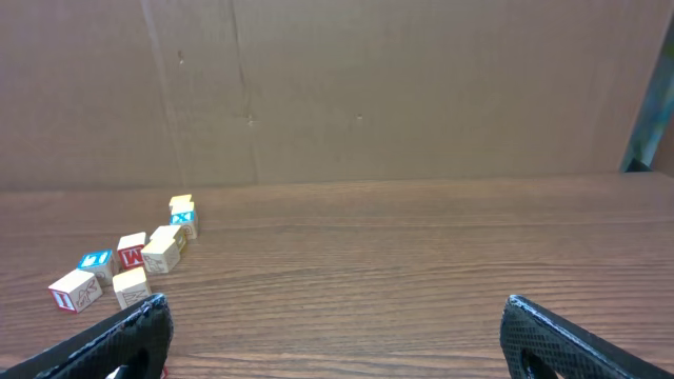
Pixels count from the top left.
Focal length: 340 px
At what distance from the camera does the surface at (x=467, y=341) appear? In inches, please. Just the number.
11.9
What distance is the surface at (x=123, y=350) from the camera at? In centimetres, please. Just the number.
7.4
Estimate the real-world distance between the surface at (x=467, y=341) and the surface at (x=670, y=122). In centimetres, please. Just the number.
58.3
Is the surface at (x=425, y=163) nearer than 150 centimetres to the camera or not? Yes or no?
Yes
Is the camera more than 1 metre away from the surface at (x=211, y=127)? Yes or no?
No
